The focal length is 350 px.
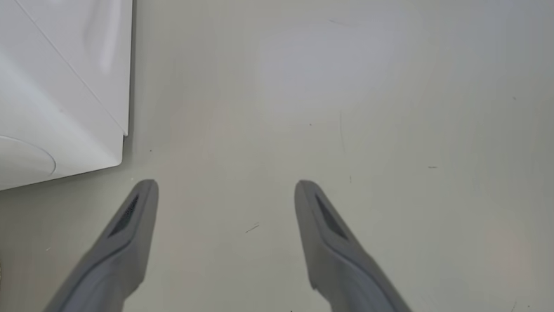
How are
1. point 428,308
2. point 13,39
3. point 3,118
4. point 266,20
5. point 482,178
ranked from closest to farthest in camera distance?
point 13,39 → point 3,118 → point 428,308 → point 482,178 → point 266,20

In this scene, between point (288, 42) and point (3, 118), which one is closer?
point (3, 118)

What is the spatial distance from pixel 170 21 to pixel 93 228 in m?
0.281

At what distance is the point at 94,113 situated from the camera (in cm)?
28.4

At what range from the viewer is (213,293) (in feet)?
1.009

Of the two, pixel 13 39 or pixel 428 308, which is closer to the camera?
pixel 13 39

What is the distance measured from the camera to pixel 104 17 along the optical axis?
1.107 ft

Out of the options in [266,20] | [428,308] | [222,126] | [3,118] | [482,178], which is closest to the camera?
[3,118]

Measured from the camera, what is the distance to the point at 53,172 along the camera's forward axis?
0.316 m

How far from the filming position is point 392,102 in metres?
0.361

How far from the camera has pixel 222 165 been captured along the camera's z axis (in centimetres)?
35.3

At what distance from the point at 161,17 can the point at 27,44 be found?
26.5 centimetres

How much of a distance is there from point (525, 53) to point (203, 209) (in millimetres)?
352

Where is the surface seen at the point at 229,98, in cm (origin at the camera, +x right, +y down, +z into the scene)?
(-5.3, -6.4, 38.2)

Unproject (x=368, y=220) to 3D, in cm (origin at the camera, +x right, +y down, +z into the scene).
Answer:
(7.8, 5.5, 32.2)

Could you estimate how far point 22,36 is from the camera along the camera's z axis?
19.8cm

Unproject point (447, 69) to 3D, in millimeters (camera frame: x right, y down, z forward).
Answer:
(169, -87, 370)

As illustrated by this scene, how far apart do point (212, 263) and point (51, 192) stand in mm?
207

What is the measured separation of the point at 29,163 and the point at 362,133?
1.059 feet

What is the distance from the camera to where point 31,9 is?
212 mm

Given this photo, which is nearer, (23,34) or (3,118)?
(23,34)

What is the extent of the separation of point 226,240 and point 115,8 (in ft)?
0.966

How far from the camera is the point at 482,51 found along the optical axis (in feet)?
1.229
